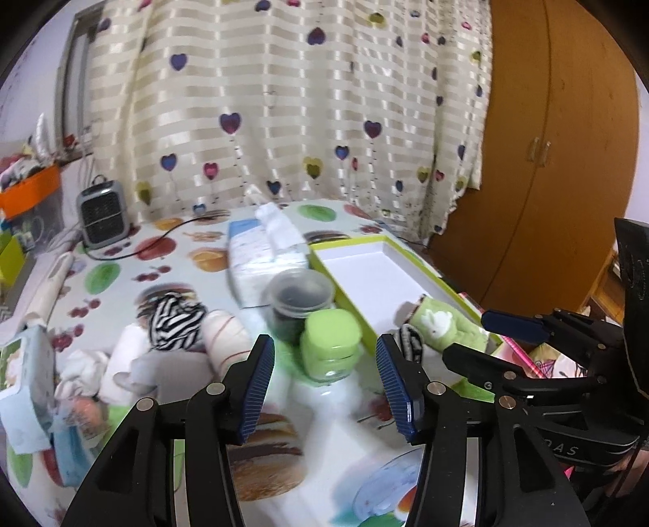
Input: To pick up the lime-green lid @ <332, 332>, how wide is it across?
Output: About 4.9 cm
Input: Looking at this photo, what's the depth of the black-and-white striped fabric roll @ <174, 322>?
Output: About 23.5 cm
